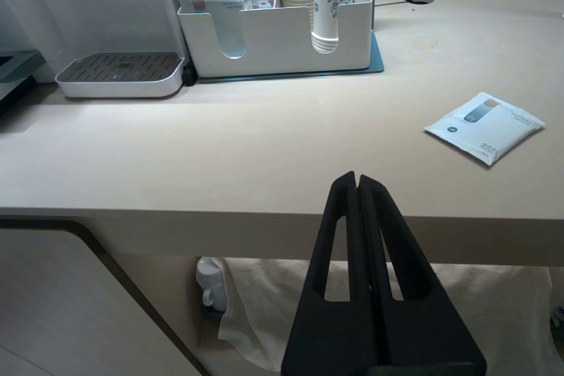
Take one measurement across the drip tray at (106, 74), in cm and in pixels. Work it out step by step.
Real span ≈ 19.6 cm
Edge pixels: (58, 74), (180, 74)
Apparent span = 180 − 58 = 122 px
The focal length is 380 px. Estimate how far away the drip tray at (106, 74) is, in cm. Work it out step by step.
Depth = focal length × real span ÷ apparent span = 380 × 19.6 ÷ 122 = 61.0 cm
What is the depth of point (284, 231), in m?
0.43
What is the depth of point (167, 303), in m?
0.68
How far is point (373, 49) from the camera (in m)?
0.66
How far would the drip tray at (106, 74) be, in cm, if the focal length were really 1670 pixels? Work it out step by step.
Depth = focal length × real span ÷ apparent span = 1670 × 19.6 ÷ 122 = 268.3 cm
